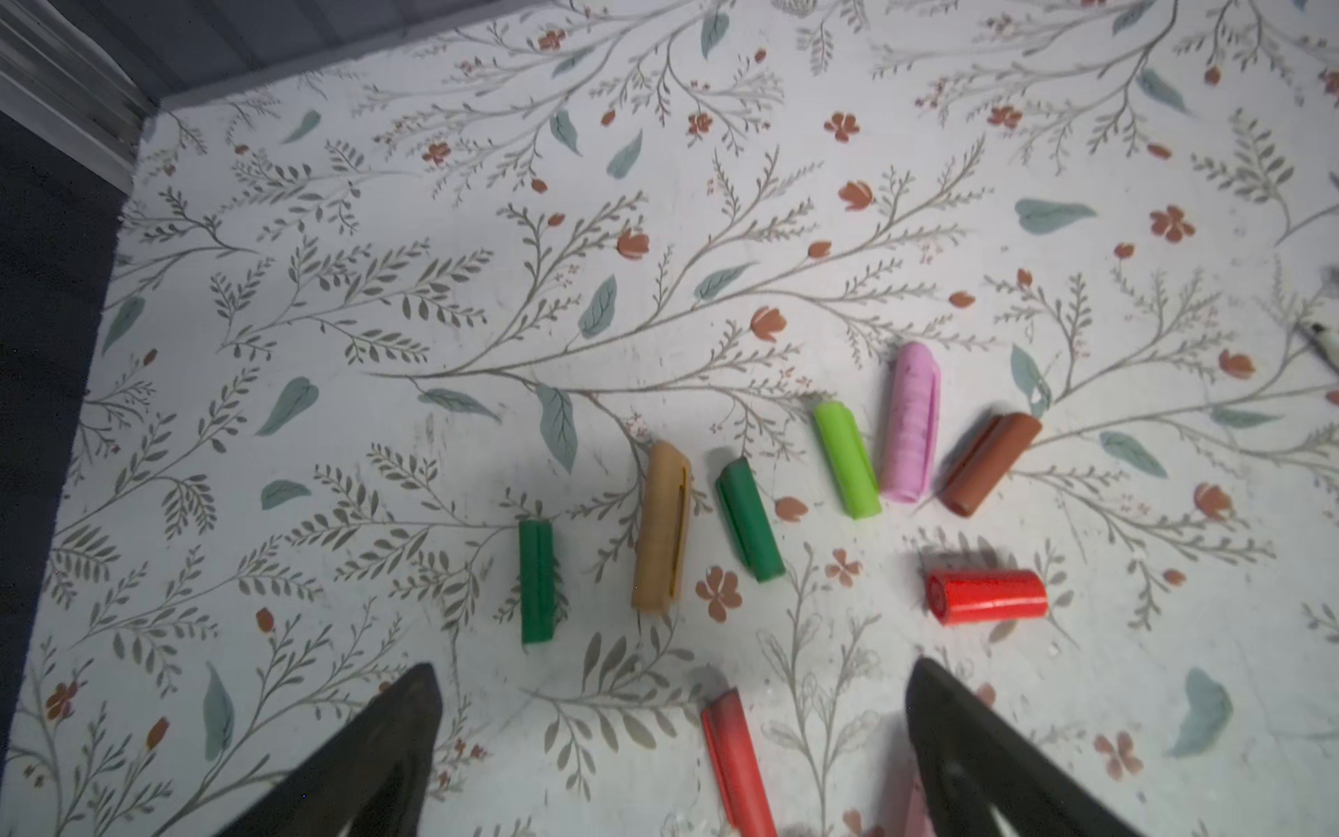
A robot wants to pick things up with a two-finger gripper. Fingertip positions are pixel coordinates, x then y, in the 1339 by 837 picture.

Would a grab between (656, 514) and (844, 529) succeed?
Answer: No

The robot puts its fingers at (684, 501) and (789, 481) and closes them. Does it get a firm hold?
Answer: No

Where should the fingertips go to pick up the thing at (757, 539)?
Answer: [[711, 435], [789, 621]]

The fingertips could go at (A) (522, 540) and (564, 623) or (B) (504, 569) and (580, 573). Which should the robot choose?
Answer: B

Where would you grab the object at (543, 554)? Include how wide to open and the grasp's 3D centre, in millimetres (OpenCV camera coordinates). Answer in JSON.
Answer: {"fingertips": [[499, 585], [586, 575]], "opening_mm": 34, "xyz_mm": [-48, 57, 178]}

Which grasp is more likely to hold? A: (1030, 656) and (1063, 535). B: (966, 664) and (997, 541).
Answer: B

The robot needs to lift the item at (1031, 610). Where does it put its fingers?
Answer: [[963, 536], [997, 658]]

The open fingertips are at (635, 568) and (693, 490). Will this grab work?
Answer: No

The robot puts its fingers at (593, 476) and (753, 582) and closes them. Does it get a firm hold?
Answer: No

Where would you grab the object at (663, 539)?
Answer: [[660, 658], [672, 412]]

